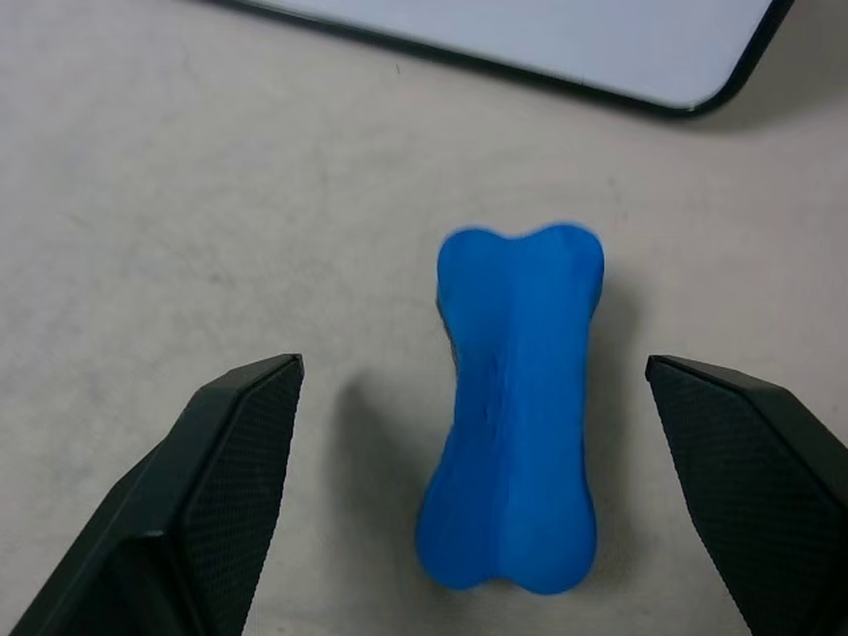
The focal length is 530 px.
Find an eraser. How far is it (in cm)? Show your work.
Position in the image: (518, 412)
Edges: (505, 579), (514, 236)
Size in the image = √((514 − 505)² + (579 − 236)²) = 343 px
Real size ≈ 6.4 cm
Depth = focal length × real size ÷ size in the image = 530 × 6.4 ÷ 343 = 9.9 cm
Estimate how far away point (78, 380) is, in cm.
12.3
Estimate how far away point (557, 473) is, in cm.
8.9
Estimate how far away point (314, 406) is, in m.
0.117
